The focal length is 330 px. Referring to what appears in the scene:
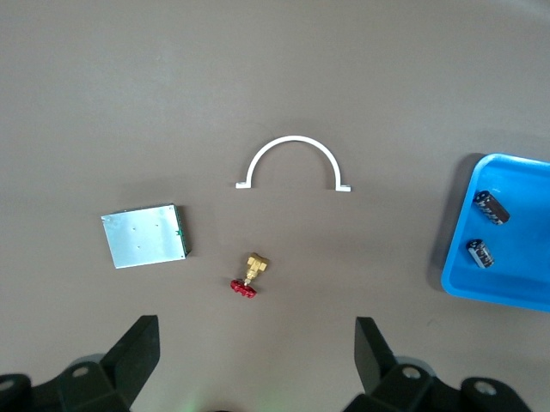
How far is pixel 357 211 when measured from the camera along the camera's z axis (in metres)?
0.607

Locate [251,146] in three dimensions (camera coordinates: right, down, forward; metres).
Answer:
(-0.046, -0.111, 0.584)

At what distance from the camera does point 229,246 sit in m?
0.623

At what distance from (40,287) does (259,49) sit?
60.7cm

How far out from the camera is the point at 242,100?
569mm

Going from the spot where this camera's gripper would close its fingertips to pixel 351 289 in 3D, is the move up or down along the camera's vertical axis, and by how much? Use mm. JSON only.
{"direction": "down", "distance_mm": 92}

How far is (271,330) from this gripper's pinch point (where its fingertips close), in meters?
0.525

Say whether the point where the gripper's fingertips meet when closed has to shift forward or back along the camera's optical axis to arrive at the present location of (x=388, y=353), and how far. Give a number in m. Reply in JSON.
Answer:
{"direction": "back", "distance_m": 0.046}

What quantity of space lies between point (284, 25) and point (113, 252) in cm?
48.7

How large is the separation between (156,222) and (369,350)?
0.512 m

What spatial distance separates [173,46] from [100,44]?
12.1 centimetres

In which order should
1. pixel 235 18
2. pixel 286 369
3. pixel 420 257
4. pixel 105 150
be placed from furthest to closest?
pixel 286 369
pixel 420 257
pixel 105 150
pixel 235 18

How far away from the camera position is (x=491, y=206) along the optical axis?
1.880ft

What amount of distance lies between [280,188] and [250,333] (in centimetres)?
29.6

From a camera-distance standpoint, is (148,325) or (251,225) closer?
(148,325)

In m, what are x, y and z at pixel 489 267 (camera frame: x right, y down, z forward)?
(0.403, 0.110, 0.629)

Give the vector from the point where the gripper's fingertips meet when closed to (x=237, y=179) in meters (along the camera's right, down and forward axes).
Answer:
(-0.061, -0.116, 0.433)

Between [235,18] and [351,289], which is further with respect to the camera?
[351,289]

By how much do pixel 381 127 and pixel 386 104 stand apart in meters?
0.039

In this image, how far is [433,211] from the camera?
0.607 meters

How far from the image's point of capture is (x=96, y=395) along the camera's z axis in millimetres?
90

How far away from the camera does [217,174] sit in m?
0.595

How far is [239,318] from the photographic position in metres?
0.653

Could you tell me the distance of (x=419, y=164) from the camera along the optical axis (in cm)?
58.9

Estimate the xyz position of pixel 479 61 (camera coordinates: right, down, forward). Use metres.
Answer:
(0.339, -0.249, 0.553)

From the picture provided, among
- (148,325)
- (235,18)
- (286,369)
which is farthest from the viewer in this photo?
(286,369)
